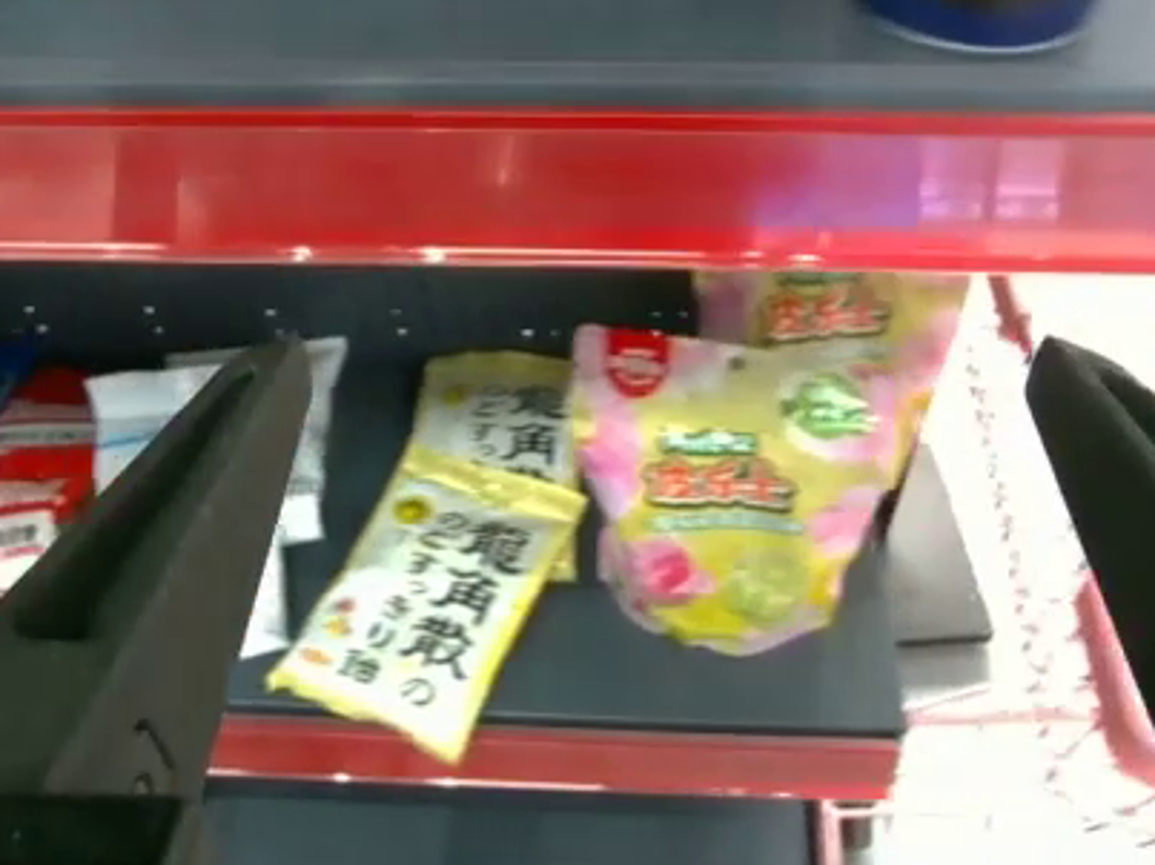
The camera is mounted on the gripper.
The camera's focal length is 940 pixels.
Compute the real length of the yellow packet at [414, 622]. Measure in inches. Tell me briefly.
The actual length of the yellow packet at [414, 622] is close to 7 in.

